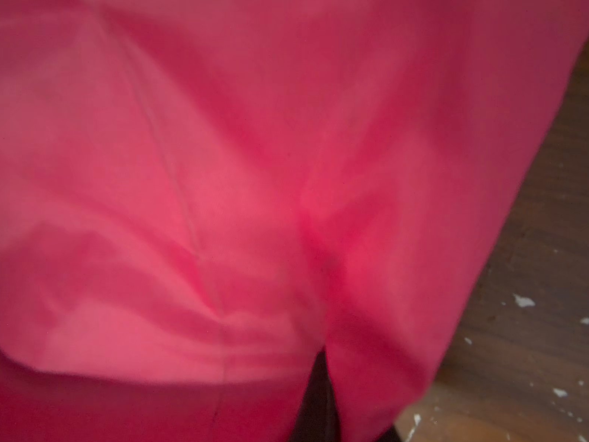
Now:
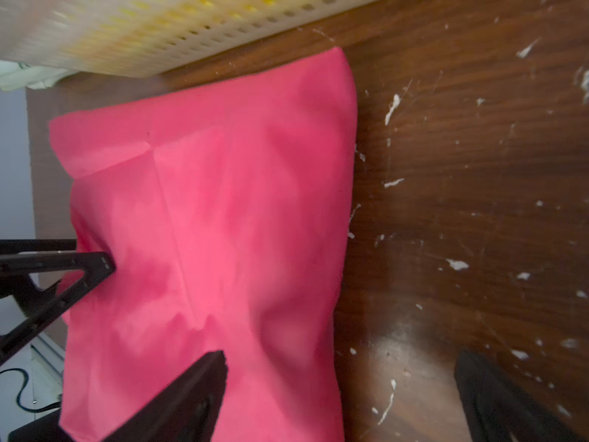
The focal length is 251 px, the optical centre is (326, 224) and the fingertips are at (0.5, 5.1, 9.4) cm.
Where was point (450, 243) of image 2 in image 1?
[522, 277]
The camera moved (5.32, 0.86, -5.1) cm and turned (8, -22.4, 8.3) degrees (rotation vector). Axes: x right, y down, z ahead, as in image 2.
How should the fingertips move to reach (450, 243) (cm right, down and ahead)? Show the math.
Same point in image 1: (522, 277)
Lens distortion: small
With the camera's turn undone = (522, 277) rotated by (-8, 22.4, -8.3) degrees = (803, 302)
Parallax in x = 803 − 450 = 353 px
Pixels from centre = 803 − 326 = 477 px
Depth = (focal length × move right − pixels from centre × move ahead) / parallax = (251 × 5.32 − 477 × (-5.1)) / 353 = (1335.32 − (-2432.7)) / 353 = 3768.02 / 353 = 10.7 cm
Right of the camera = (x − centre x) × depth / focal length = (450 − 326) × 10.7 / 251 = 5.3 cm
Down from the camera = (y − centre y) × depth / focal length = (243 − 224) × 10.7 / 251 = 0.8 cm
From the fingertips = (right, down, depth) − fingertips = (5.3, 0.8, 10.7) − (0.5, 5.1, 9.4) = (4.8, -4.3, 1.3) cm
Is that point where the fingertips would close? no
